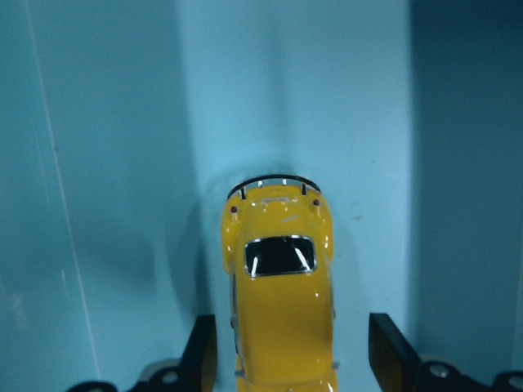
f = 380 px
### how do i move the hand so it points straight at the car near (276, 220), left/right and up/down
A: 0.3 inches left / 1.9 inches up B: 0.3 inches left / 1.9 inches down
A

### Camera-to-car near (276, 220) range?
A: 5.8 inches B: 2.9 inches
A

